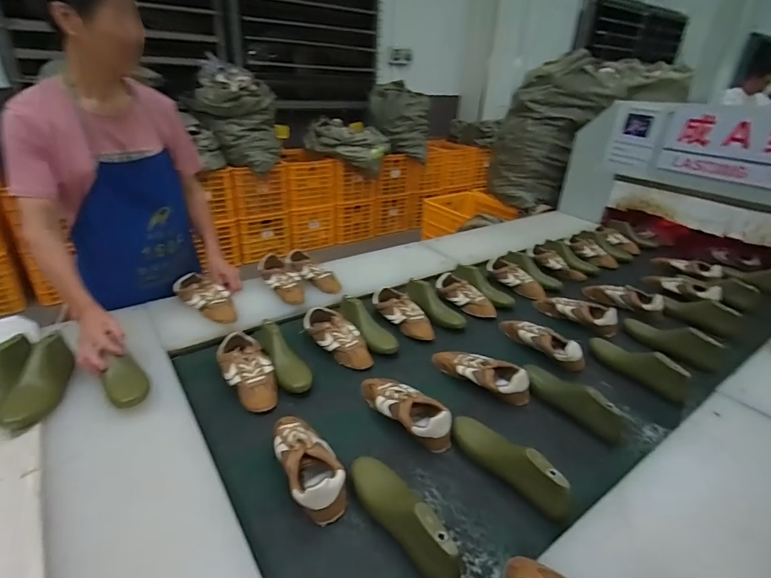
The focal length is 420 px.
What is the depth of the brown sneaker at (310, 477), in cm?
75.6
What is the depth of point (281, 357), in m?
0.980
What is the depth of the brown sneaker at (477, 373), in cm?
100.6
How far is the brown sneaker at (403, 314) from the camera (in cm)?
122.9
